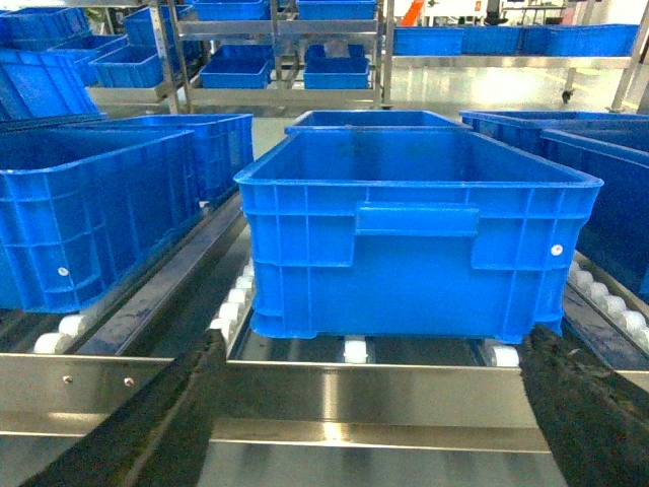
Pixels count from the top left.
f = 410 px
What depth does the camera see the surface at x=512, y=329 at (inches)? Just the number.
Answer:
16.0
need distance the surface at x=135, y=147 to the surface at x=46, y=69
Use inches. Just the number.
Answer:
28.8
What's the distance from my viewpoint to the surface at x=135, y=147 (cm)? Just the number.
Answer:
56.6
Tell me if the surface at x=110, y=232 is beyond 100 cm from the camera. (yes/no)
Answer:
no
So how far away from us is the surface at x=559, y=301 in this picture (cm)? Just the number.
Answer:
39.4
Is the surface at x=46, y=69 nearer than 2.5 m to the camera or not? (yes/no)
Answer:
yes
